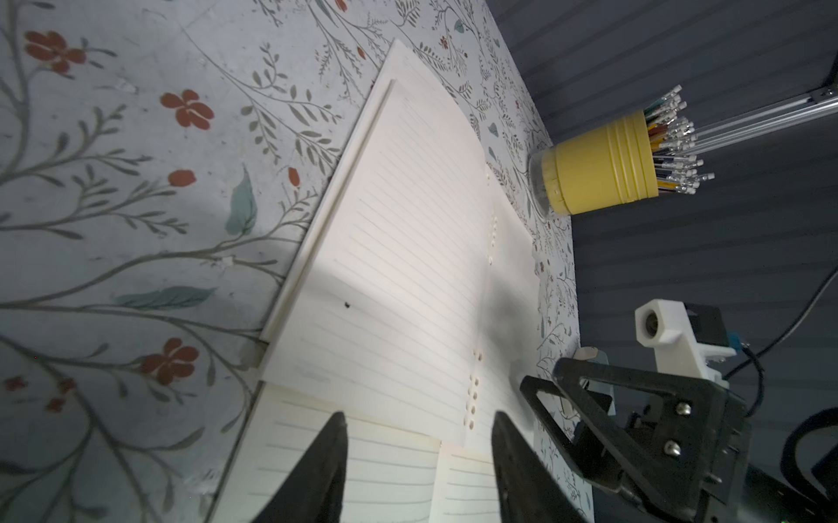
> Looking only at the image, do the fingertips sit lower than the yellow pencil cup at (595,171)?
Yes.
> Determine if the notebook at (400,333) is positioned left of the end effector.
Yes.
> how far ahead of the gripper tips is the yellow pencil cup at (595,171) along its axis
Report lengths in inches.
About 14 in, forward only.
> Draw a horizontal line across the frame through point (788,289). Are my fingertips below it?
Yes.
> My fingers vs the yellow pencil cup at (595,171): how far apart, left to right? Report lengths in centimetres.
Approximately 25 cm to the right.
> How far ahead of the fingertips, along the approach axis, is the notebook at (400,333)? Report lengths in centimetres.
Around 8 cm forward.
